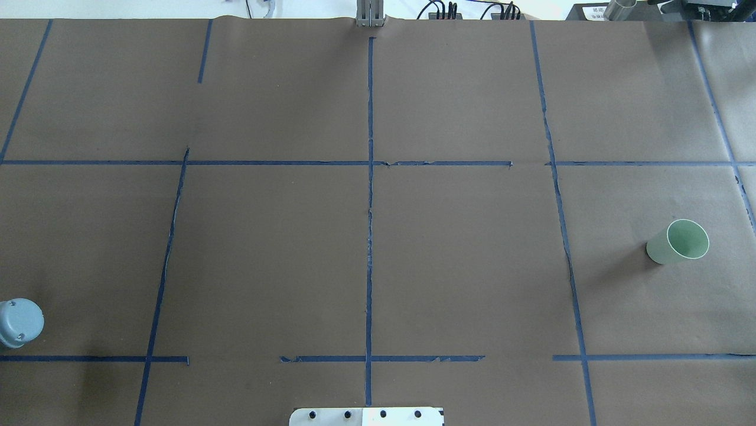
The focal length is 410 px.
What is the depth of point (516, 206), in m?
0.864
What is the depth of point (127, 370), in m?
0.741
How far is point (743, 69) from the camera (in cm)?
98.8
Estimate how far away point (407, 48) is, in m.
1.010
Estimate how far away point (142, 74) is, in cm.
97.3
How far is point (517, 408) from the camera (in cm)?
73.0
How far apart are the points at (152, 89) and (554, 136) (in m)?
0.937
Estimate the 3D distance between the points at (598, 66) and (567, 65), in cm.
7.3
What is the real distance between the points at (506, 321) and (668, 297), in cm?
32.5
